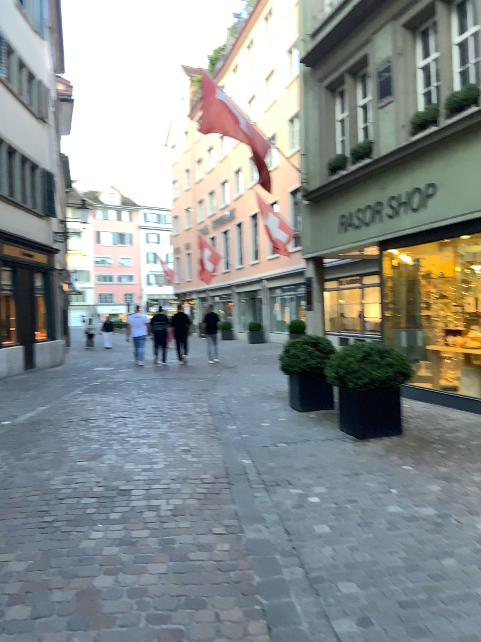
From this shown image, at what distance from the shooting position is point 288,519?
343 cm

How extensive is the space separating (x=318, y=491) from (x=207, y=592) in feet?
5.07

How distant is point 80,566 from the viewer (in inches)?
108

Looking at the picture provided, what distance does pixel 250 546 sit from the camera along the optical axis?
304 centimetres

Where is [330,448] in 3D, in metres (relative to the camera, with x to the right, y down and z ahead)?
(0.84, 1.24, 4.93)

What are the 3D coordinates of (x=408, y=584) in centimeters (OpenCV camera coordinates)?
(81, 130, 258)

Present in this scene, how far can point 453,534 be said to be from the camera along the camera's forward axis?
123 inches

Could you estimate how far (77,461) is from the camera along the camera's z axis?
459 centimetres

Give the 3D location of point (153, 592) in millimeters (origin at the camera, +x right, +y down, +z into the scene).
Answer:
(-410, 1313, 2527)

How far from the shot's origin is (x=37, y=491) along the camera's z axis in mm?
3900

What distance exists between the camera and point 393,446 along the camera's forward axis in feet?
16.4

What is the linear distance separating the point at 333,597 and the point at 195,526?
42.2 inches

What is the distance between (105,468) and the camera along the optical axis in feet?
14.4

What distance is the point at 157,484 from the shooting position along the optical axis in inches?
160
